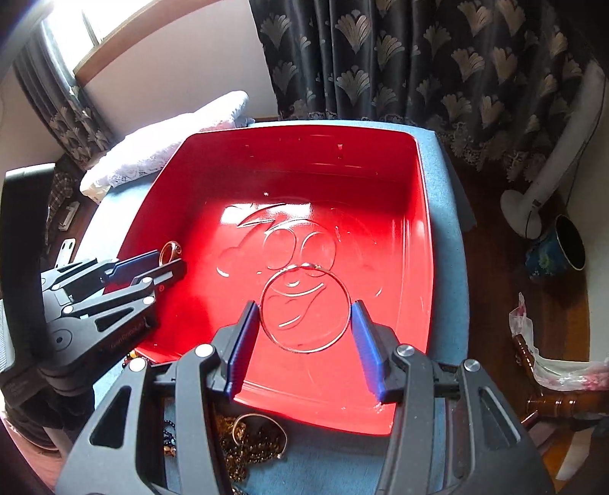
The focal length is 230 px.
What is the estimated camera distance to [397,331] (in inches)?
6.71

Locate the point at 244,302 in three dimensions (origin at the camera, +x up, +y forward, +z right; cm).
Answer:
(-4.7, 20.0, -5.4)

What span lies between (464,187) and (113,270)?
45.09 inches

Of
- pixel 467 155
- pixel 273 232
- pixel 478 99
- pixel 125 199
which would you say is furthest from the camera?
pixel 467 155

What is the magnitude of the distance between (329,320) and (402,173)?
0.156 meters

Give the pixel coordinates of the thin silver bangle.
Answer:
[304,309]

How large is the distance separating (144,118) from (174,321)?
1383 millimetres

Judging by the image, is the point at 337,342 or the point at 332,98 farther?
the point at 332,98

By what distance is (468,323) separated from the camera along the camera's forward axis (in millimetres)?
163

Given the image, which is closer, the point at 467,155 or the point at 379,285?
the point at 379,285

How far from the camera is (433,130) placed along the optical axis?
0.739 meters

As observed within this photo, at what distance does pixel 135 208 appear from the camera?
11.19 inches

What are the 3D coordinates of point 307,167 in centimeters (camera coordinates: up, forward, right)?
(9.1, 24.8, 0.2)

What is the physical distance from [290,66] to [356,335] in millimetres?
907

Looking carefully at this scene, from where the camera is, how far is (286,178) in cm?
25.7

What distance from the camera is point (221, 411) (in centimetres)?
15.5

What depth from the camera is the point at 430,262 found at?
0.123 metres

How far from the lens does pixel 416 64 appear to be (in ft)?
1.588
